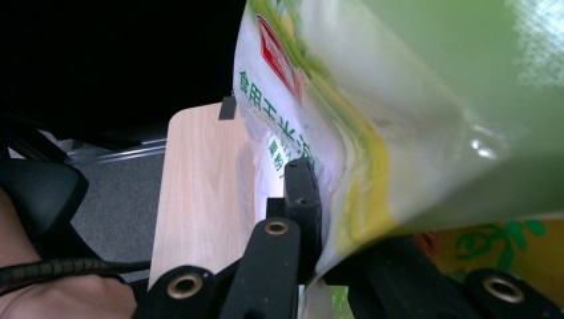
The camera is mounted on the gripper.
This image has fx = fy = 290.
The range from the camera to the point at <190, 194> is 339 mm.
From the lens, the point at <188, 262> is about 292 mm away.
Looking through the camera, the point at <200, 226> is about 314 mm away.
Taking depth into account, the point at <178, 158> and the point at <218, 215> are 104 mm apart.
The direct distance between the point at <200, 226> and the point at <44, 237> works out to 148 mm.
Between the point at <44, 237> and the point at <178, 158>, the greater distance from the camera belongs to the point at <178, 158>.
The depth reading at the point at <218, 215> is 319 mm.
